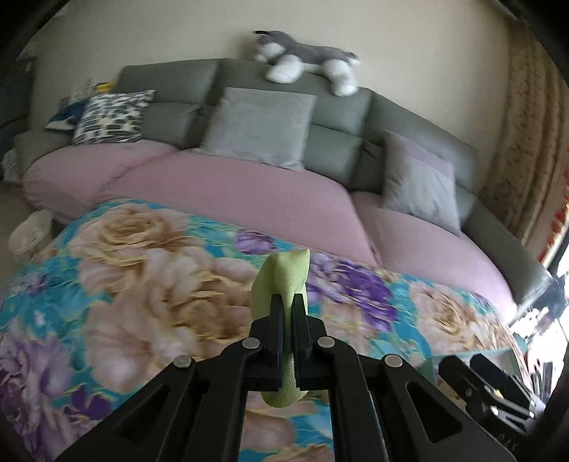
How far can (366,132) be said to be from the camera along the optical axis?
0.898 meters

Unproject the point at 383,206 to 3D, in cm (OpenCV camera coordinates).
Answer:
(36.7, -14.2, 73.9)

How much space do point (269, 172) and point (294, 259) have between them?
0.587 meters

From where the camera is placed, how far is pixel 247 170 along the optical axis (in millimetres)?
644

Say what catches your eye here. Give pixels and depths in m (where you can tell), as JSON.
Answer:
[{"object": "floral blanket", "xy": [142, 270], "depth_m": 0.251}, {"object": "light green cloth", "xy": [282, 280], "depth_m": 0.117}, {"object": "curtain", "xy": [526, 124]}]

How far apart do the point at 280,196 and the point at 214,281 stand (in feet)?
1.092

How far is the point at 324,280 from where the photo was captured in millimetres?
338

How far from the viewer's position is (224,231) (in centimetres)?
38.0

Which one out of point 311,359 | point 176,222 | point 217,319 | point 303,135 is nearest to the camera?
point 311,359

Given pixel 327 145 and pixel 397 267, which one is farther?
pixel 327 145

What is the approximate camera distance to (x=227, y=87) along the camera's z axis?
788mm

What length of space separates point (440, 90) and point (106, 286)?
5.624ft

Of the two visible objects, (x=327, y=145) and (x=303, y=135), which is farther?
(x=327, y=145)

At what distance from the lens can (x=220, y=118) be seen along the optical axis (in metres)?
0.732

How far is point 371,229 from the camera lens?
619mm

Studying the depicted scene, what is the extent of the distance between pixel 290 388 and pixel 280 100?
0.945m

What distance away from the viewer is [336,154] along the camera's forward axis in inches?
34.16

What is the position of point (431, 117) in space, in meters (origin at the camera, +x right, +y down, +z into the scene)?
(0.923, -0.791, 0.954)
